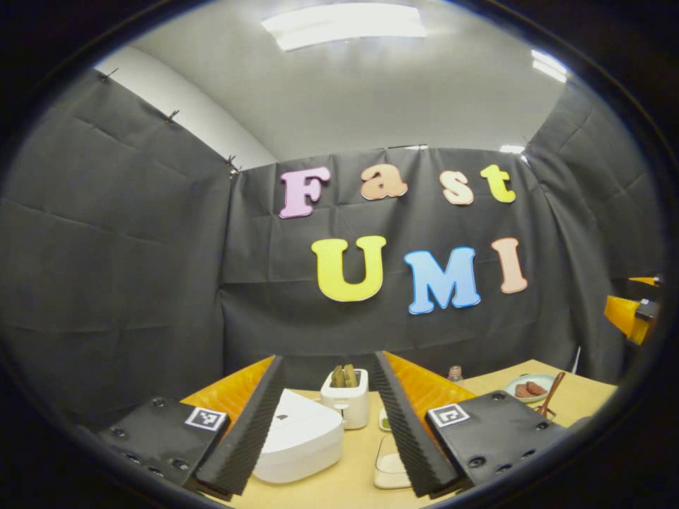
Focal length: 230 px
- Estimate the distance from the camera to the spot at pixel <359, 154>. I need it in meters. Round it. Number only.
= 1.3
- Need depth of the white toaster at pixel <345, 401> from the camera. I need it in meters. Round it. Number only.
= 0.5
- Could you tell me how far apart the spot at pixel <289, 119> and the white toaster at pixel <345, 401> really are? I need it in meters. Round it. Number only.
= 3.3
